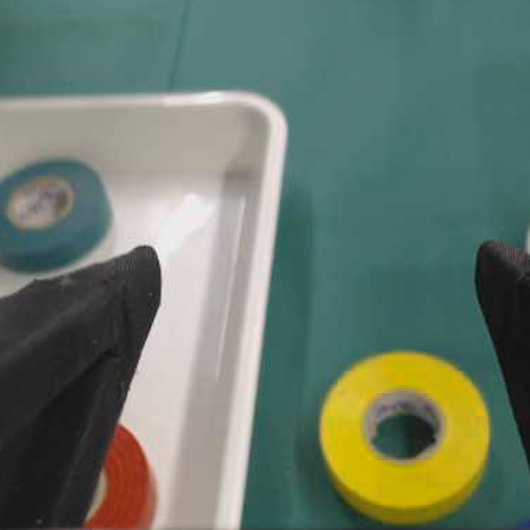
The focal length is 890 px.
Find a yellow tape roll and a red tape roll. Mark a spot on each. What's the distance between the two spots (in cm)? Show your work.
Yellow tape roll: pixel (419, 488), depth ≈ 37.1 cm
Red tape roll: pixel (127, 505), depth ≈ 37.4 cm
Gap across the image ≈ 12.3 cm
Depth gap = 37.4 - 37.1 = 0.3 cm
Straight-line distance = √(gap across the image² + depth gap²) = √(12.3² + 0.3²) = 12.3 cm
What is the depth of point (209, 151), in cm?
51.6
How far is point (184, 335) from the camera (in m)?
0.450
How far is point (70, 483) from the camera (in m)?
0.129
